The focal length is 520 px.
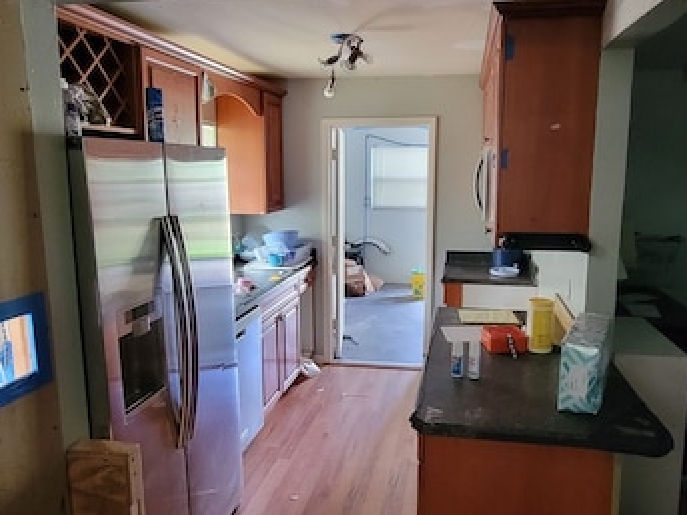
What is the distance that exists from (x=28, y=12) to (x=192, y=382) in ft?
4.01

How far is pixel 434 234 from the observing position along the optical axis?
369 cm

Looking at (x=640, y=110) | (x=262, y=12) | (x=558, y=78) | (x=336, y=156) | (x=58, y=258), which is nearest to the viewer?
(x=58, y=258)

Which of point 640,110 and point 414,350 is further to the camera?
point 414,350

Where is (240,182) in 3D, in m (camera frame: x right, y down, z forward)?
(-0.69, -0.52, 3.59)

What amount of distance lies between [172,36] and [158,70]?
26 centimetres

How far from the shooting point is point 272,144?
3707mm

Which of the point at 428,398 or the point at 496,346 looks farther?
the point at 496,346

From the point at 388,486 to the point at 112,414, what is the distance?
149 centimetres

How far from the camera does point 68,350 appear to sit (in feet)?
4.66

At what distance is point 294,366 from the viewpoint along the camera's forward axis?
3.69 meters

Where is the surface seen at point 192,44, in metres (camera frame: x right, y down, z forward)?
(-0.79, -1.13, 2.78)

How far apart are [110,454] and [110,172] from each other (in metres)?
0.75

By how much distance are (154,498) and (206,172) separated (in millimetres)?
1159

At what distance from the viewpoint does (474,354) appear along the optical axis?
1.72 metres

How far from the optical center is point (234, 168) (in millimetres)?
3575

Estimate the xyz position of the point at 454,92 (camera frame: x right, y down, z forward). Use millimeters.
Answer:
(780, -1149, 3512)

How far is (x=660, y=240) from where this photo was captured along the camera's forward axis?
3.10 metres

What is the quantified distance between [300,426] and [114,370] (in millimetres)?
1808

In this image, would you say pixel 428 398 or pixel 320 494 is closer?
pixel 428 398

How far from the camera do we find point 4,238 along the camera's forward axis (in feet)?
3.91

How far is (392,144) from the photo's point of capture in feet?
21.5

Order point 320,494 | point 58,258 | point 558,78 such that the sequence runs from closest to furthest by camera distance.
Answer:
point 58,258 → point 558,78 → point 320,494
